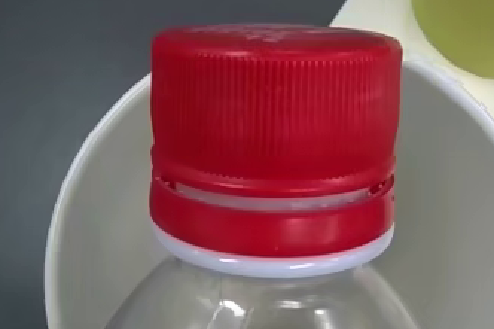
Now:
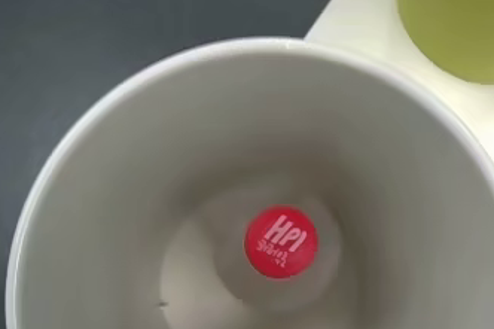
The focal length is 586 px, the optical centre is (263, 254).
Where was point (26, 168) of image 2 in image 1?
[45, 179]
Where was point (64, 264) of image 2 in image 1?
[98, 252]
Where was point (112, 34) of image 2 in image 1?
[128, 46]
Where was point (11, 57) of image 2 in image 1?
[29, 71]
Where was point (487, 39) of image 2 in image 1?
out of view
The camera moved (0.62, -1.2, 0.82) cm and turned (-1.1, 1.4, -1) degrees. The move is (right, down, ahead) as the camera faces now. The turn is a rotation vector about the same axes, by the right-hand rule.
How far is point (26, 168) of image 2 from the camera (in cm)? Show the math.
Same point in image 1: (45, 179)
Lens distortion: small
With the camera's turn undone = (45, 179) rotated by (1.1, -1.4, 1) degrees = (29, 163)
Disparity in y = 163 - 168 = -5 px, too small to triangulate
Depth by eye: about 121.7 cm
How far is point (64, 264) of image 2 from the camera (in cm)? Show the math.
Same point in image 1: (98, 252)
Lens distortion: small
With the camera's turn undone = (98, 252) rotated by (1.1, -1.4, 1) degrees = (83, 238)
Disparity in y = 238 - 264 = -26 px
Pixels from centre = 238 - 254 = -16 px
Depth = (focal length * move down - pixels from centre * move ahead) / disparity = (586 * (-1.2) - (-16) * 0.82) / (-26) = (-703.2 - (-13.12)) / (-26) = -690.08 / (-26) = 26.5 cm
